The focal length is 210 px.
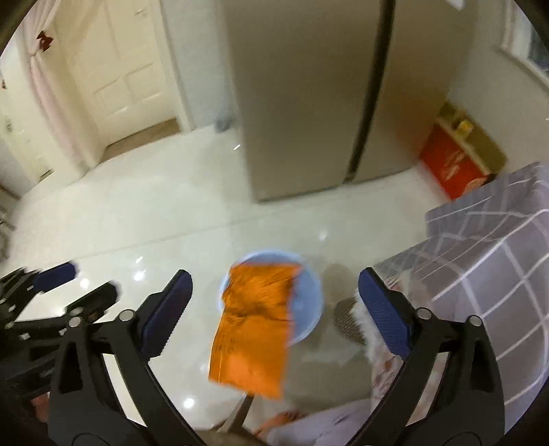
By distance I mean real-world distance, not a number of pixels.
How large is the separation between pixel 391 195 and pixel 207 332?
100.5 cm

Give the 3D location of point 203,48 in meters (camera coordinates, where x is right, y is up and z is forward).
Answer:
(-0.400, 0.910, 0.861)

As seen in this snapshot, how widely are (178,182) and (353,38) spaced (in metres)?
1.00

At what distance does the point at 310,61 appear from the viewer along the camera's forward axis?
1.470ft

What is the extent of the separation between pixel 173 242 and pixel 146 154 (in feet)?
2.45

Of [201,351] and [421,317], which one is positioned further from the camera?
[201,351]

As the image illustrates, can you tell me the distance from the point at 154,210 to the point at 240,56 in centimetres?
81.8

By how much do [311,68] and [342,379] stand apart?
95.7 centimetres

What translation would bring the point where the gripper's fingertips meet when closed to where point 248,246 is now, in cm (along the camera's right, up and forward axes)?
(-10.9, -9.6, 68.9)

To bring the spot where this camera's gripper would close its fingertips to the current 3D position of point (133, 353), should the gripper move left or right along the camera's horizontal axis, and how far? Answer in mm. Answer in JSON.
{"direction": "left", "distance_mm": 48}

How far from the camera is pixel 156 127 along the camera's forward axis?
1.36 m

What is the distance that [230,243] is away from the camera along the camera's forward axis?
824mm

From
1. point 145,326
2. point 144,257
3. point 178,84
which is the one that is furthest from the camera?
point 178,84

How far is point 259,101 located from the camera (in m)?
0.53

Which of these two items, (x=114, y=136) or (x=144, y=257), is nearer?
(x=144, y=257)

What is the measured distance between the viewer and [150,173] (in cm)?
107.5

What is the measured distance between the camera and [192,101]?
112.6 centimetres

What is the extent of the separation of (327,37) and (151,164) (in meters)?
1.16

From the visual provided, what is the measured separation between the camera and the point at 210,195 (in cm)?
96.3

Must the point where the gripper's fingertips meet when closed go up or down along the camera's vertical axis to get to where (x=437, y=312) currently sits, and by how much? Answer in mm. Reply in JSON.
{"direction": "down", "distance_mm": 32}

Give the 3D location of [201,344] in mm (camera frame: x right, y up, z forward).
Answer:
(-259, -463, 600)

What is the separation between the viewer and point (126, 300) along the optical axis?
0.67m

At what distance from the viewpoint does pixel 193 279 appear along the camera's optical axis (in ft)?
2.43

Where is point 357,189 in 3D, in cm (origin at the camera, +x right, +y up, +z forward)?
(38.9, 10.9, 95.8)

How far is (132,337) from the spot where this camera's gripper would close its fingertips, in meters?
0.09

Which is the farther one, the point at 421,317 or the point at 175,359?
the point at 175,359

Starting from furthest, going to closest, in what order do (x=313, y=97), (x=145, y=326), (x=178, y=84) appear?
(x=178, y=84), (x=313, y=97), (x=145, y=326)
